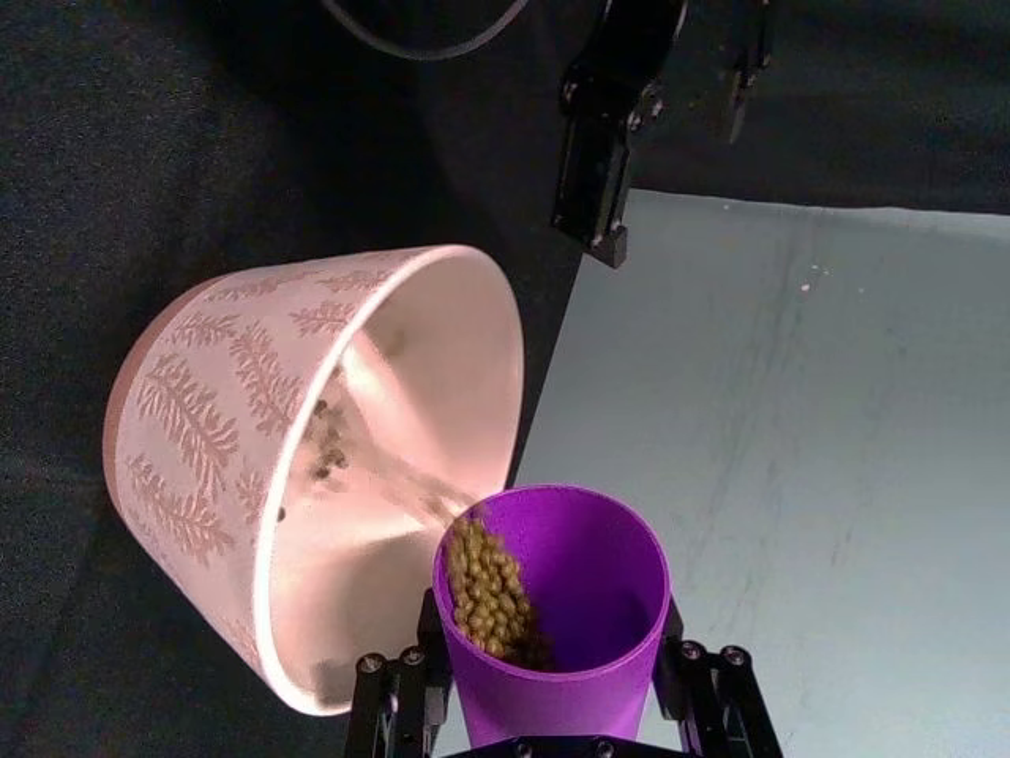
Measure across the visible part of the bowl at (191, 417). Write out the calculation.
True size ≈ 12.3 cm
Edge pixels: (178, 588), (498, 267)
Size in the image = √((498 − 178)² + (588 − 267)²) = 453 px
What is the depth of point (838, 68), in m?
0.639
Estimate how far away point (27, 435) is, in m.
0.152
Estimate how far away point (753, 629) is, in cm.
68.2
